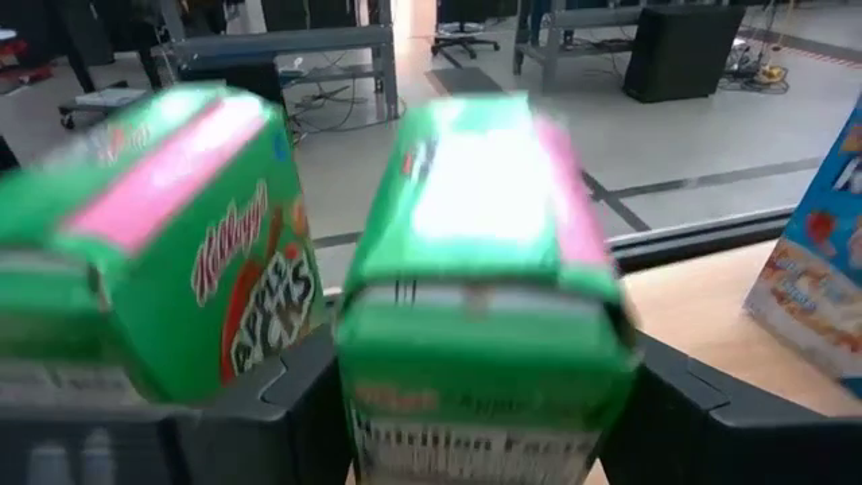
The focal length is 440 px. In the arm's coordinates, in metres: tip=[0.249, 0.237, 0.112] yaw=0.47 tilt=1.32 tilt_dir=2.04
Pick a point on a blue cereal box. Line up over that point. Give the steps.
Blue cereal box: pixel (803, 301)
Going straight down, the gripper lands at: (474, 322)
Gap right in the image ≈ 0.153 m
Gap up in the image ≈ 0.065 m
Image right, in the arm's axes = (cos(yaw), sin(yaw)) = (cos(0.47), sin(0.47)) = (0.892, 0.453)
Image up, in the arm's axes = (-sin(yaw), cos(yaw)) = (-0.453, 0.892)
Move = gap right × image right + gap up × image up = 0.153 × (0.892, 0.453) + 0.065 × (-0.453, 0.892) = (0.107, 0.127) m
Goal = tip + move = (0.249, 0.237) + (0.107, 0.127) = (0.356, 0.364) m
Distance to move = √(0.107² + 0.127²) = 0.166 m
Lined up already (within 0.02 m)? 0.166 ≥ 0.02, so no
